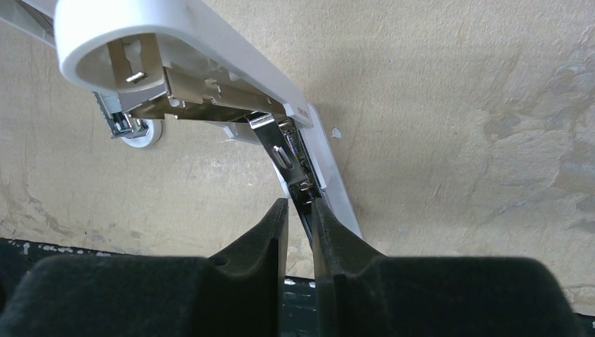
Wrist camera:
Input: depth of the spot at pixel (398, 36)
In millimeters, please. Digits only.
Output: 144
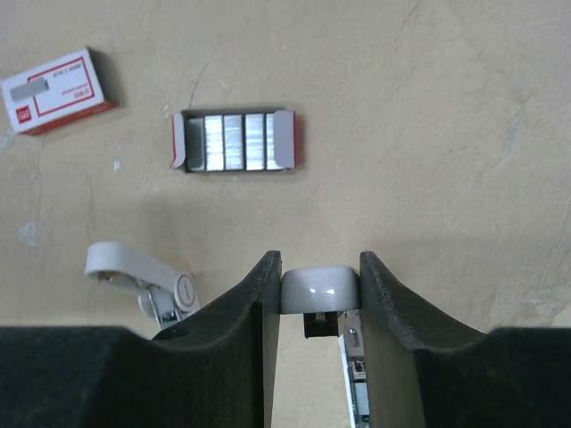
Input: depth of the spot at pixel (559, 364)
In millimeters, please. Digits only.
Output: 30
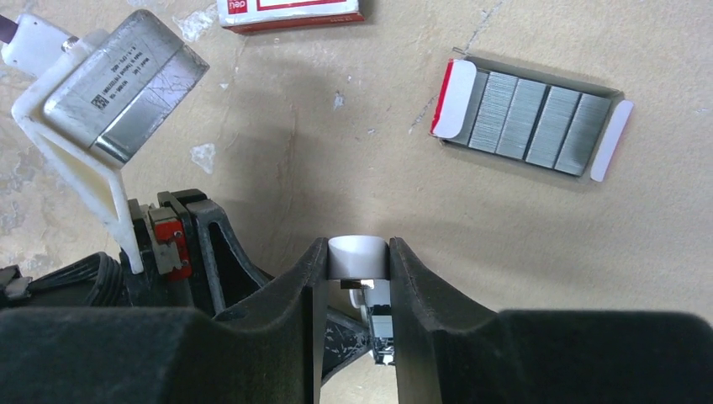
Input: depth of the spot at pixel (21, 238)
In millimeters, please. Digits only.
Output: 252
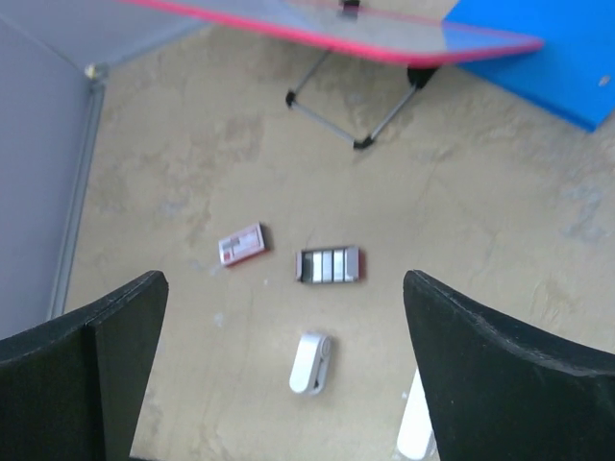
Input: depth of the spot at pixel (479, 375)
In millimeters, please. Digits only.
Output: 94
